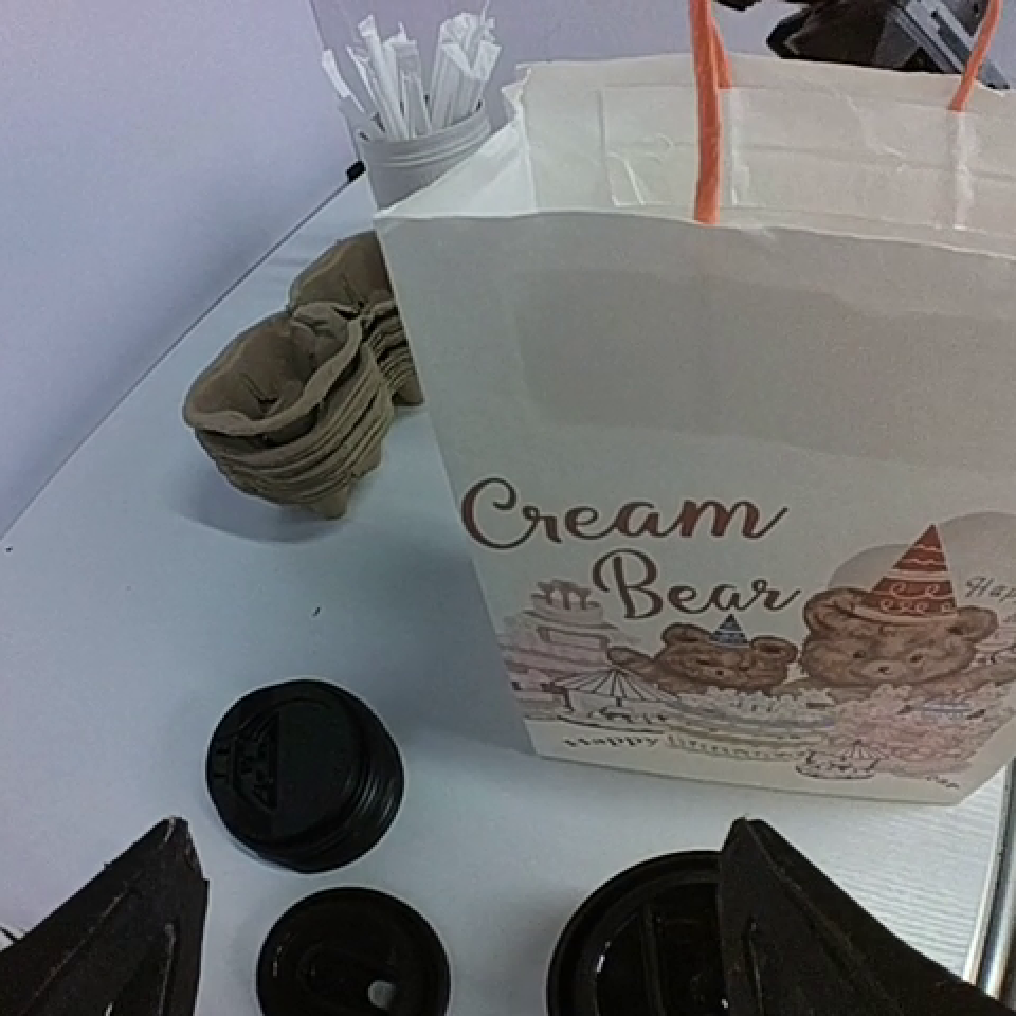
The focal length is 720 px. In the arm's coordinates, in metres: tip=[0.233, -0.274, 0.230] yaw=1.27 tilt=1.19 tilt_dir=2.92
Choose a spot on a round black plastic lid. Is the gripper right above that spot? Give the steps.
Round black plastic lid: pixel (640, 953)
Where the gripper would land: (552, 957)
Offset right in the image: about 0.026 m
Offset up in the image: about -0.001 m
Image right, in the arm's axes = (cos(yaw), sin(yaw)) = (cos(1.27), sin(1.27)) = (0.296, 0.955)
Image up, in the arm's axes = (-sin(yaw), cos(yaw)) = (-0.955, 0.296)
Move = offset right * image right + offset up * image up = 0.026 * (0.296, 0.955) + (-0.001) * (-0.955, 0.296) = (0.009, 0.025) m
Target = tip + move = (0.233, -0.274) + (0.009, 0.025) = (0.242, -0.249) m
Length of the move = sqrt(0.009^2 + 0.025^2) = 0.027 m
Lined up (within 0.02 m)? 0.027 >= 0.02, so no
